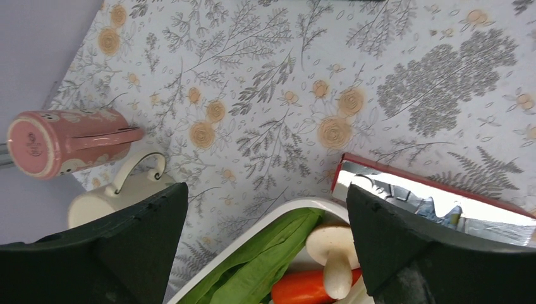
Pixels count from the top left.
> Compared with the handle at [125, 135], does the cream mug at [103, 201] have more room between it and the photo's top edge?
Yes.
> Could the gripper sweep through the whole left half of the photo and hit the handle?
Yes.
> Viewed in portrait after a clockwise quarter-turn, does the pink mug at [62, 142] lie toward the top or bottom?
Top.
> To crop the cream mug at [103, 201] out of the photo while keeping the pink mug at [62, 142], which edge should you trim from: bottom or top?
Bottom.
